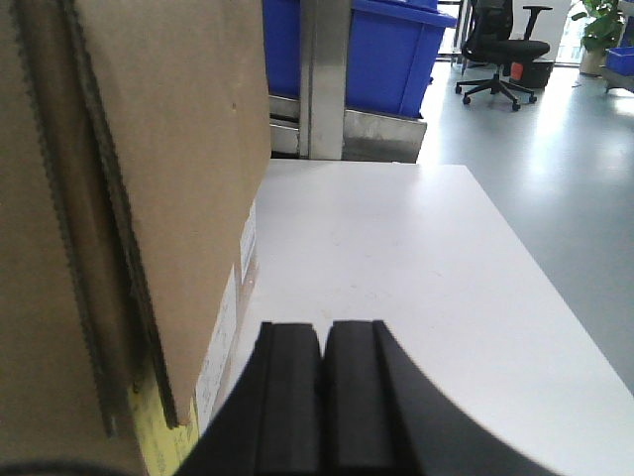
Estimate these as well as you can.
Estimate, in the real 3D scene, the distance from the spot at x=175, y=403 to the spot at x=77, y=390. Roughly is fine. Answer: The distance is about 3 cm.
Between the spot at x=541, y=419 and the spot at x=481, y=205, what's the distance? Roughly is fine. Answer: Roughly 31 cm in a straight line.
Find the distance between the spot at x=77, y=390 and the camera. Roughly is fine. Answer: I'd say 16 cm.
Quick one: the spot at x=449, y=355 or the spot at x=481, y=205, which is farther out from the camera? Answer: The spot at x=481, y=205 is deeper.
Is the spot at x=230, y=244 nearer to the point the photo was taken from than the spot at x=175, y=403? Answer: No
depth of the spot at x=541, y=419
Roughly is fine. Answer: It's roughly 33 cm from the lens.
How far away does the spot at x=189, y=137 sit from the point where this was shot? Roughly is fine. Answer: 19 cm, roughly.
